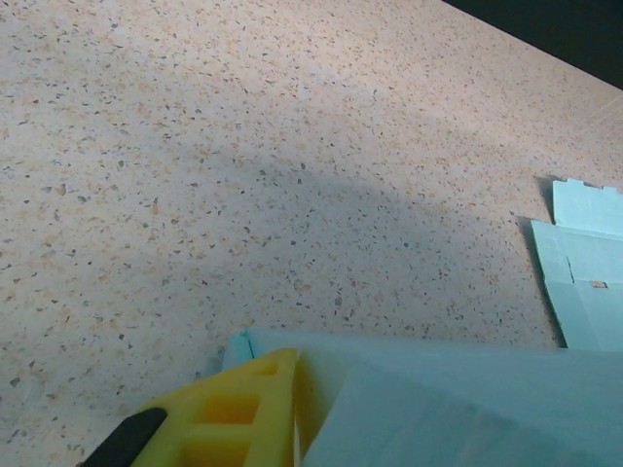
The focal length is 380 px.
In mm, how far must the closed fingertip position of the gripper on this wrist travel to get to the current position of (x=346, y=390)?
23

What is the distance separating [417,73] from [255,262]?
9.04 inches

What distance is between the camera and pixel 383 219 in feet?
0.78

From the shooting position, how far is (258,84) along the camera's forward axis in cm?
24.5

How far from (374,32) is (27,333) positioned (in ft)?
1.05

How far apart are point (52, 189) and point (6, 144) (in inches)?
1.16

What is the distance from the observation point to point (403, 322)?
20.9 centimetres

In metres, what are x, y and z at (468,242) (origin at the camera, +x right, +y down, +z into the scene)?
(0.107, 0.007, 0.256)

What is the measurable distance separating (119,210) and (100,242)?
0.058ft

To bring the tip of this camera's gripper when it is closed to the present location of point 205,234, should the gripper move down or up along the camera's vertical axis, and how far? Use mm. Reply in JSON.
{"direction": "up", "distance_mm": 33}

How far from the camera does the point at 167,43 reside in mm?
231

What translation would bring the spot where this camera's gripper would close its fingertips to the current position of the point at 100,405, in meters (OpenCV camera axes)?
(-0.082, 0.031, 0.050)

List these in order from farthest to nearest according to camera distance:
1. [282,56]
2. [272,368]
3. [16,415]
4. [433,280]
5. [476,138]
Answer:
[476,138] → [282,56] → [433,280] → [16,415] → [272,368]

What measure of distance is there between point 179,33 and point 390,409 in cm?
25.2

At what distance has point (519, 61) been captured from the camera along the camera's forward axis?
40.5cm

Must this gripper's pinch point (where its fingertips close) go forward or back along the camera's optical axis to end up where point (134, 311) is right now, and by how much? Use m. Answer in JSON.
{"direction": "forward", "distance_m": 0.068}

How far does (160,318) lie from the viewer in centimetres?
16.4

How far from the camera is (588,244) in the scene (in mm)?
305

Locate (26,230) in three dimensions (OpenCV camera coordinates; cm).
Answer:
(-12.0, -0.1, 15.9)

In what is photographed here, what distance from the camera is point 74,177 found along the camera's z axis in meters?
0.18

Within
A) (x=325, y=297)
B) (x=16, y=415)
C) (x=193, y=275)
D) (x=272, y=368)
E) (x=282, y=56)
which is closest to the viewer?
(x=272, y=368)

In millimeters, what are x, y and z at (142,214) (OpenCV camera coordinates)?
(-81, -9, 180)

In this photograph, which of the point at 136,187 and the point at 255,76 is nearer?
the point at 136,187

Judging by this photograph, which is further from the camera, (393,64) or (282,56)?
(393,64)

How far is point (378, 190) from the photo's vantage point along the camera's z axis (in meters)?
0.24

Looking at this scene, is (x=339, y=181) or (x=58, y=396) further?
(x=339, y=181)

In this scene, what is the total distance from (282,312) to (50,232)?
109 mm
